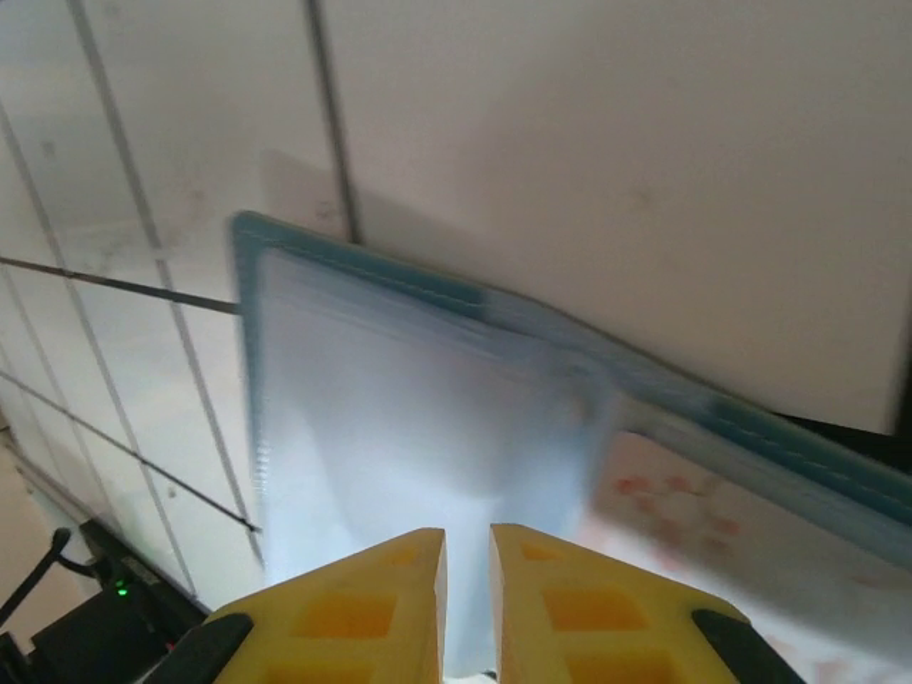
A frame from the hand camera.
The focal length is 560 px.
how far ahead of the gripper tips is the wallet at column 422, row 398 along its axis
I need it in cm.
about 3.3 centimeters
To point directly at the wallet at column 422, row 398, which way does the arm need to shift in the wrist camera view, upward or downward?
up
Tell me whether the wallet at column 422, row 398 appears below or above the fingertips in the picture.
above
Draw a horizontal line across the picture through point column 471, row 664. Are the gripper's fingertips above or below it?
above
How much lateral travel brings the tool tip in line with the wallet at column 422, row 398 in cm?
left 0.9 centimeters
